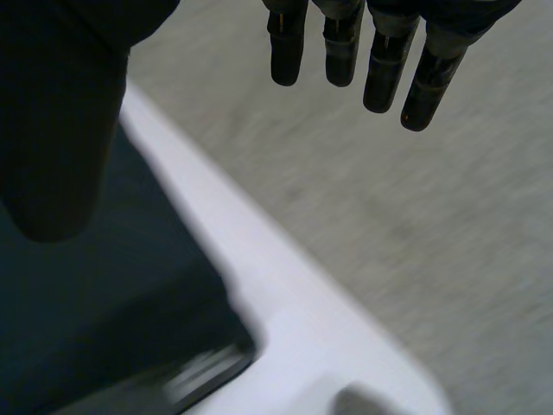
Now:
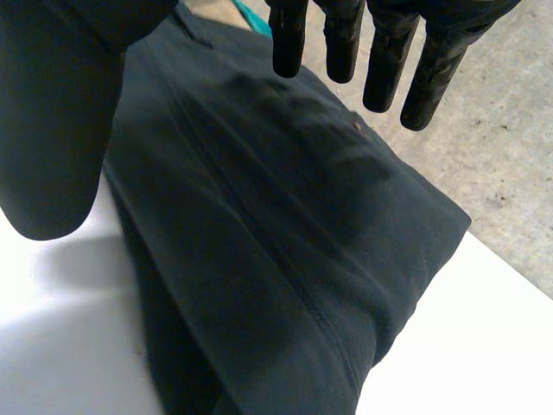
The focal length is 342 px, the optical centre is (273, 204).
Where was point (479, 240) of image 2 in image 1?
[276, 230]
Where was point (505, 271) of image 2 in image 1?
[282, 260]
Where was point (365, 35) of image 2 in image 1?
[182, 24]
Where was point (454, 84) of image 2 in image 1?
[257, 84]
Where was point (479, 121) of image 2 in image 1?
[277, 121]
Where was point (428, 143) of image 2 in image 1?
[237, 138]
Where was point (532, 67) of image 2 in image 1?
[315, 76]
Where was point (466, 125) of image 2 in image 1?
[267, 124]
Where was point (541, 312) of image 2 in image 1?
[292, 297]
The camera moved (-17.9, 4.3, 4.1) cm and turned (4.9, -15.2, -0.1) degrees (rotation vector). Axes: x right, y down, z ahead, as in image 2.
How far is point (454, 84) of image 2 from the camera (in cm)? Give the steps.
Same point in image 1: (257, 84)
Lens distortion: small
Corrected for the turn = (257, 84) rotated by (-4.9, 15.2, 0.1) degrees = (348, 114)
Disparity in x = 348 − 454 = -106 px
Pixels from centre = 348 − 273 = 75 px
Depth = (focal length × move right − pixels from centre × move ahead) / disparity = (342 × (-17.9) − 75 × 4.1) / (-106) = (-6121.8 − 307.5) / (-106) = -6429.3 / (-106) = 60.7 cm
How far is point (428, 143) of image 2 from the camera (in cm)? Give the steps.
Same point in image 1: (237, 138)
Lens distortion: small
Corrected for the turn = (237, 138) rotated by (-4.9, 15.2, 0.1) degrees = (328, 168)
Disparity in x = 328 − 428 = -100 px
Pixels from centre = 328 − 273 = 55 px
Depth = (focal length × move right − pixels from centre × move ahead) / disparity = (342 × (-17.9) − 55 × 4.1) / (-100) = (-6121.8 − 225.5) / (-100) = -6347.3 / (-100) = 63.5 cm
